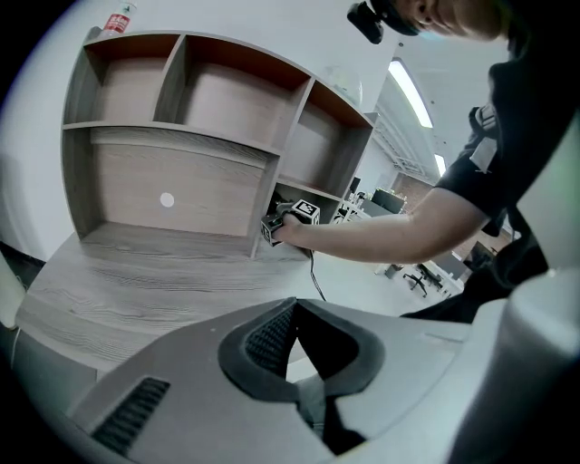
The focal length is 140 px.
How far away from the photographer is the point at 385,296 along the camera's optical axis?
5.465 ft

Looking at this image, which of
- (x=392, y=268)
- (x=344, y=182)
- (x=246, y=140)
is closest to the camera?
(x=246, y=140)

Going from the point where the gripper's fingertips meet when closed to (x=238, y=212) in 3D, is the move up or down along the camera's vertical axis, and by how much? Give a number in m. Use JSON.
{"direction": "up", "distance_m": 0.124}

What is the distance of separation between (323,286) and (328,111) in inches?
24.60

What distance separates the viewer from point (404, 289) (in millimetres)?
1999

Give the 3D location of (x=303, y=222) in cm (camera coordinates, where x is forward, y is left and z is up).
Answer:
(38.1, -3.3, 2.5)

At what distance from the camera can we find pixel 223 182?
1.341 ft

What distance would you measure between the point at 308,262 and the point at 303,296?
0.181 metres

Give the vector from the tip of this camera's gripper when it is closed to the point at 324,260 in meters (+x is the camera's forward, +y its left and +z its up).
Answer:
(0.513, -0.148, -0.083)

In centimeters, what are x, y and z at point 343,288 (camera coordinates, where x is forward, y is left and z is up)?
(51.2, -21.3, -23.3)

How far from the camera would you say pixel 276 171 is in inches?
13.02

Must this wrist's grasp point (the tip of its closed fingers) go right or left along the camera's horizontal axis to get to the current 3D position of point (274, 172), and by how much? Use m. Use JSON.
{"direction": "left", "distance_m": 0.053}

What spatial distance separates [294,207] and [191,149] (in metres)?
0.348

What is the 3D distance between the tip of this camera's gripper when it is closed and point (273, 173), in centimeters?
31.4

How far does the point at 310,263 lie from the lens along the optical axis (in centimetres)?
56.4

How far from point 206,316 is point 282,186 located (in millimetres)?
466

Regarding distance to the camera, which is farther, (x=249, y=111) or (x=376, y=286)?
(x=376, y=286)

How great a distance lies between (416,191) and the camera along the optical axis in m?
3.426

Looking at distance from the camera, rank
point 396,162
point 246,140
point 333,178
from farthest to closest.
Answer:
point 396,162 > point 333,178 > point 246,140

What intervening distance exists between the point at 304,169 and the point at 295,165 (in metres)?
0.040

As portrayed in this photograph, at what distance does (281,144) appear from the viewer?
1.048 ft

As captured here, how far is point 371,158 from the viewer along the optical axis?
10.956 ft

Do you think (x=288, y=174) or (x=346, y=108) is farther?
(x=288, y=174)

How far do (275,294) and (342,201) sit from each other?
0.384m

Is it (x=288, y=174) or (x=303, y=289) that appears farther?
(x=288, y=174)

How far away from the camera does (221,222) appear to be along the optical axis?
480 mm

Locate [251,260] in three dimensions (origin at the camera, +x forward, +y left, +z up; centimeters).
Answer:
(45.3, 13.7, -10.0)
